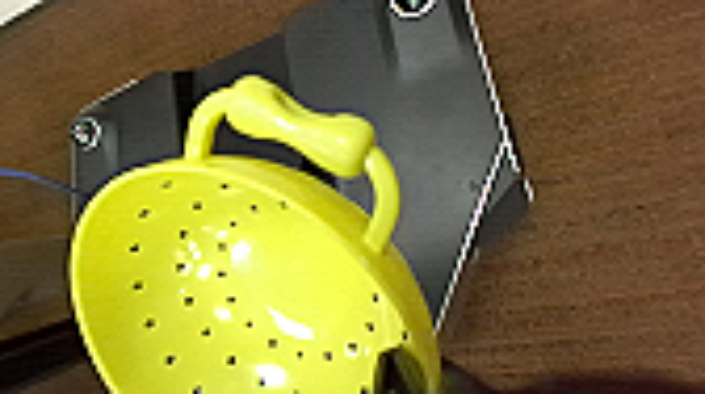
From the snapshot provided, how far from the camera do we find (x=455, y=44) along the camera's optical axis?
0.42m

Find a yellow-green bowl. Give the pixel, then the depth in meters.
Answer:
(237, 299), 0.158 meters

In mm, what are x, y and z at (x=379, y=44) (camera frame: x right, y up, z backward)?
(33, 182, -448)

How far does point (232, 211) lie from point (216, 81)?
20.09 inches

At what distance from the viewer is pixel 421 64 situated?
429 mm

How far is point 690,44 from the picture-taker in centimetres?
52.0

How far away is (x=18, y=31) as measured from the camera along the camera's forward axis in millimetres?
1017

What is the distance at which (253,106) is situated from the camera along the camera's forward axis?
12.0 centimetres

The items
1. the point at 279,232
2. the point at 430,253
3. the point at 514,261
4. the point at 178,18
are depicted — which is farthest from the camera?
the point at 178,18

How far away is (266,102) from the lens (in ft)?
0.39

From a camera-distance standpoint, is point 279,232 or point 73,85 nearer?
point 279,232

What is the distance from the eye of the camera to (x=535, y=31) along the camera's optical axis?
0.51 meters

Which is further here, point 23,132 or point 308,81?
point 23,132

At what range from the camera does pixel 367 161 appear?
0.12 metres

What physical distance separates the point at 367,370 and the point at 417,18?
1.325 ft

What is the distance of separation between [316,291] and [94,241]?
0.08m

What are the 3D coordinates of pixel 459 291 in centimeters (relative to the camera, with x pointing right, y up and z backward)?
(12.0, -10.5, -42.2)

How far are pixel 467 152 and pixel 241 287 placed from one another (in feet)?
1.01
